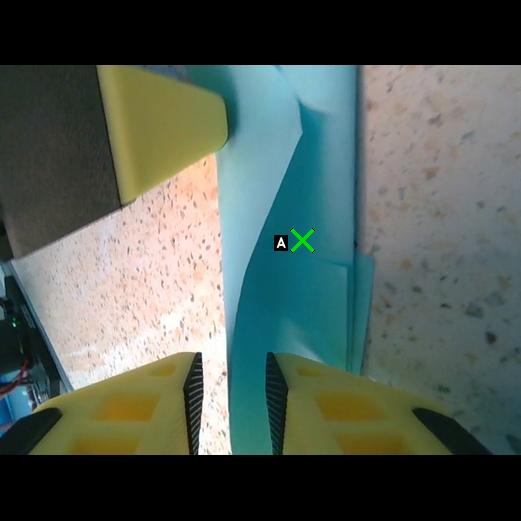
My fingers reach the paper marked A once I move 19 mm right, 26 mm up and 22 mm forward.
